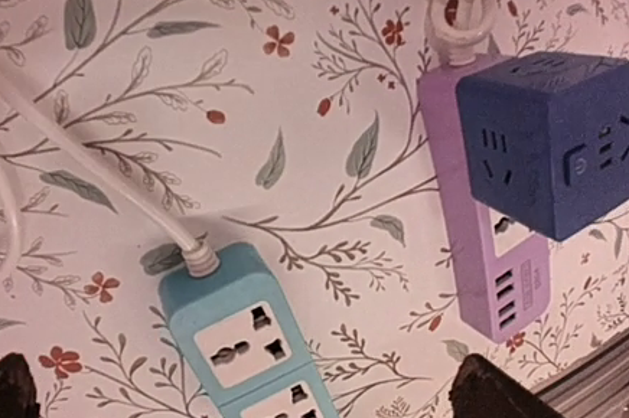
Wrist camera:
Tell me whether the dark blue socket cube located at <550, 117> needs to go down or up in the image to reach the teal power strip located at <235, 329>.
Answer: down
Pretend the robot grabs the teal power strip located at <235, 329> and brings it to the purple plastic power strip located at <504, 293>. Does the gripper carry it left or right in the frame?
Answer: right
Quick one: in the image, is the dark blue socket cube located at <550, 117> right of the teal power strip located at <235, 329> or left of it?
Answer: right
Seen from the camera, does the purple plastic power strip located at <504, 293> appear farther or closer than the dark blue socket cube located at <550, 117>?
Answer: farther
